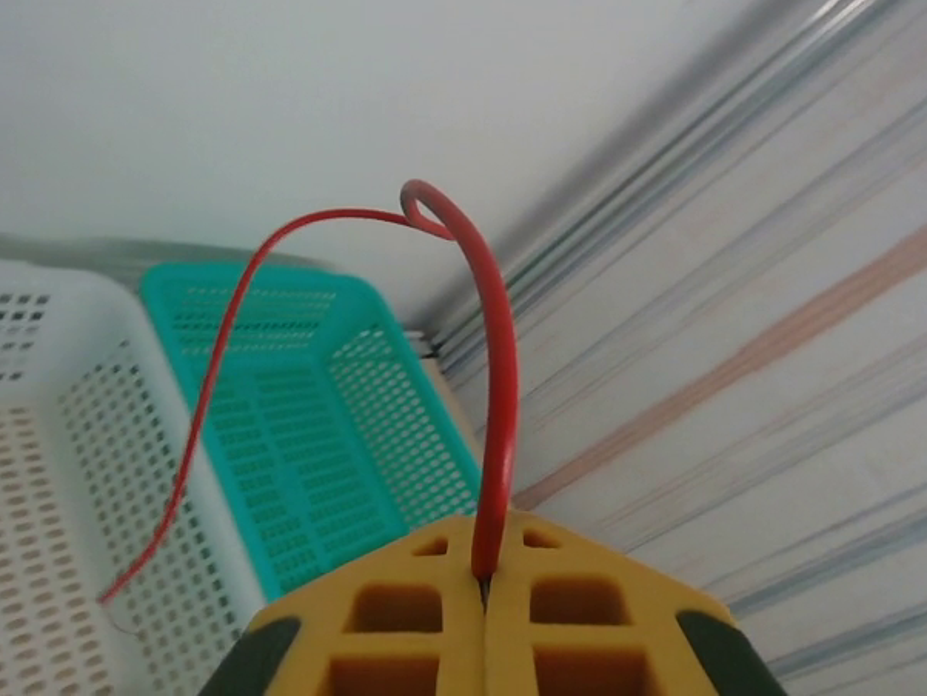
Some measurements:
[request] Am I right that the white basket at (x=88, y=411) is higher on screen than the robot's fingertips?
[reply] yes
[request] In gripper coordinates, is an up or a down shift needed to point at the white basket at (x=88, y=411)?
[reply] down
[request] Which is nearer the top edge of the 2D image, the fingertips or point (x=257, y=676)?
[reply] the fingertips
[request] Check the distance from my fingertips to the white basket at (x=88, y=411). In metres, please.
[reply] 0.428 m
